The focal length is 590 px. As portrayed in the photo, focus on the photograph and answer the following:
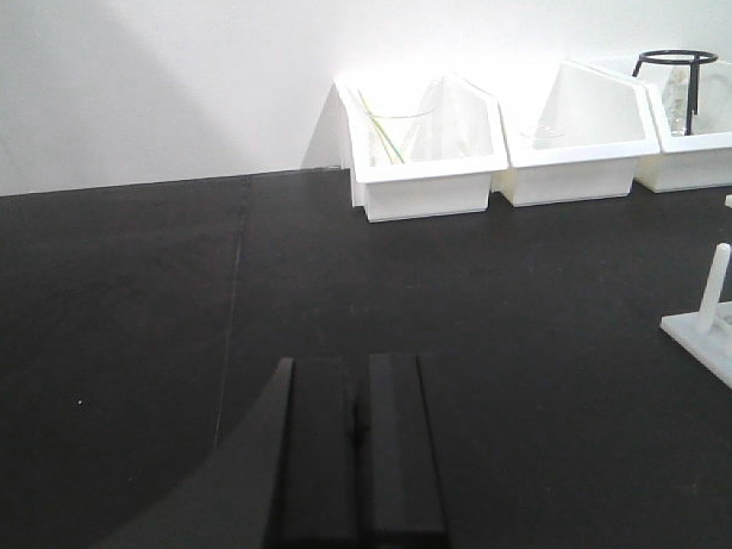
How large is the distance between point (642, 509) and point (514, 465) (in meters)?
0.063

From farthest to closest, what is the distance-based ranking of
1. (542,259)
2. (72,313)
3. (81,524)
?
1. (542,259)
2. (72,313)
3. (81,524)

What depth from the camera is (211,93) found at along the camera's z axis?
750mm

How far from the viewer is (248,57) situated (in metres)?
0.735

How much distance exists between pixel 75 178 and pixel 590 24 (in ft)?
2.338

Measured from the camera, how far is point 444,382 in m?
0.396

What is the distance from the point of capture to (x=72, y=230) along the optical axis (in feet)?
2.156

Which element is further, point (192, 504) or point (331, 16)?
point (331, 16)

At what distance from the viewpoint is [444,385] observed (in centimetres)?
39.3

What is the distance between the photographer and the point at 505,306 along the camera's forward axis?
474mm

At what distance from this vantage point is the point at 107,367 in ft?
1.406

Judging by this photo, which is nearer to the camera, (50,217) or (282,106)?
(50,217)

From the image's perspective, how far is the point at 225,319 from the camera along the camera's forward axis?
478 mm

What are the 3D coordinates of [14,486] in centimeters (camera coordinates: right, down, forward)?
(-19.9, 12.0, 33.4)

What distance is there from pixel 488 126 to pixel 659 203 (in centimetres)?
20.2

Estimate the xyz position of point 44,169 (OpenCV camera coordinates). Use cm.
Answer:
(-42.4, -13.9, 76.6)

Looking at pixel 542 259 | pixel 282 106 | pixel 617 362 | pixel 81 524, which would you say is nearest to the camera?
pixel 81 524

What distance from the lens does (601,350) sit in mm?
419

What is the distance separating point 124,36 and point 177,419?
1.750 feet

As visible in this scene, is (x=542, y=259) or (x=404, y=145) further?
(x=404, y=145)

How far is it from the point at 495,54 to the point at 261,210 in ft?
1.236

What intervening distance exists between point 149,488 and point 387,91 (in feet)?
1.933

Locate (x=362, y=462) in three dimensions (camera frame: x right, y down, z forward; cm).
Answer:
(-0.1, 2.8, 8.7)
